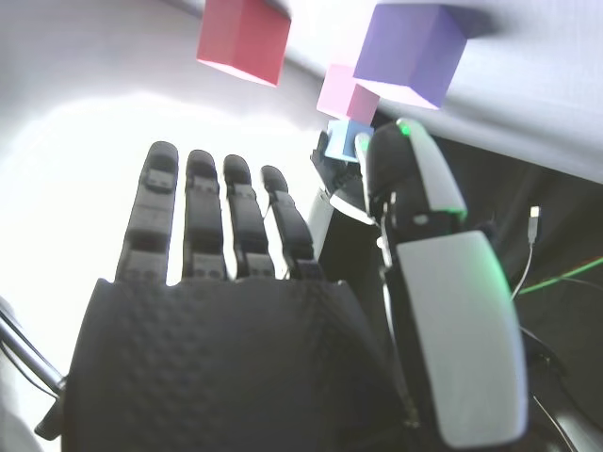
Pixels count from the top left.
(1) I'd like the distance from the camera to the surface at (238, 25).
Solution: 29.6 cm
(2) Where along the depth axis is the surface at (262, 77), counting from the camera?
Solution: 33.1 cm
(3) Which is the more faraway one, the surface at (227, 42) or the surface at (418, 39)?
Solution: The surface at (227, 42)
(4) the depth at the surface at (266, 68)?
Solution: 32.9 cm
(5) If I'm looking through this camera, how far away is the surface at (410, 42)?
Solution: 20.9 cm
